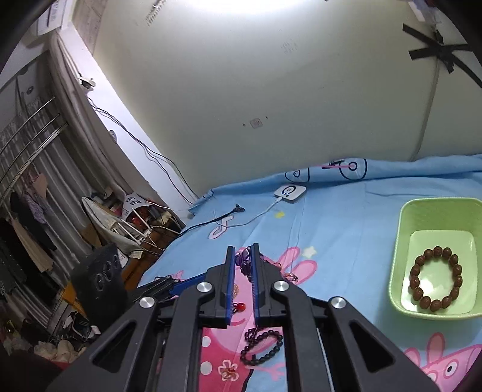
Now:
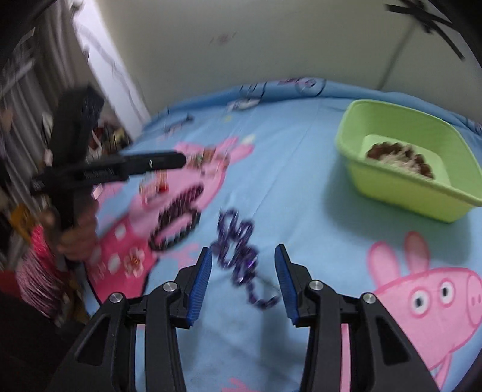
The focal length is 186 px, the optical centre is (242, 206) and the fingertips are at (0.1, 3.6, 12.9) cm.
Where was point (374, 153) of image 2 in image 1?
[417, 268]
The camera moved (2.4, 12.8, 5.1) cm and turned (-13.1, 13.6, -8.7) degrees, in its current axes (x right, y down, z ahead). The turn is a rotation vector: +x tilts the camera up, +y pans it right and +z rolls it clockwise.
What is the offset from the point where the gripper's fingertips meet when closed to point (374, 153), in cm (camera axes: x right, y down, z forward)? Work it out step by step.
Same point in image 1: (417, 268)
Lens distortion: too large to triangulate
Estimated depth ≈ 16.3 cm
Right of the camera ≈ 14.7 cm
Down from the camera ≈ -5.9 cm
From the fingertips = (right, down, depth) - fingertips = (14.7, -5.9, 16.3) - (0.1, 3.6, 12.9) = (14.6, -9.5, 3.4) cm
Between the fingers? no
